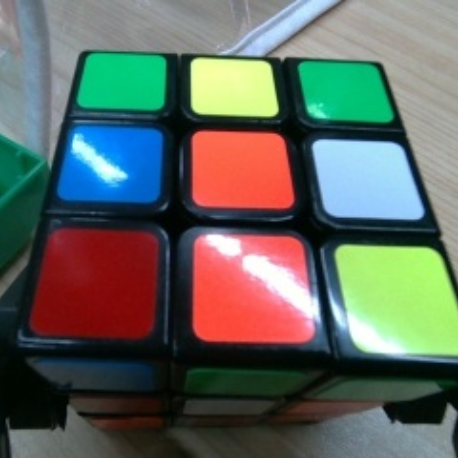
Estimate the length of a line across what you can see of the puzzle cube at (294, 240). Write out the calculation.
Physical size ~ 4.9 cm
Endpoints: (37, 240), (437, 240)
Apparent size = 437 - 37 = 400 px
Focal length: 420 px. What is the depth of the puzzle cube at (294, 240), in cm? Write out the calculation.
Distance from the camera = focal length * physical size / apparent size = 420 * 4.9 / 400 = 5.1 cm
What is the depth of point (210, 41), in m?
0.172
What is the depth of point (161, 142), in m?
0.057
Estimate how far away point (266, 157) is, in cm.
5.7
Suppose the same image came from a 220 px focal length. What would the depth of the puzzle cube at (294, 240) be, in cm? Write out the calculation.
Distance from the camera = focal length * physical size / apparent size = 220 * 4.9 / 400 = 2.7 cm
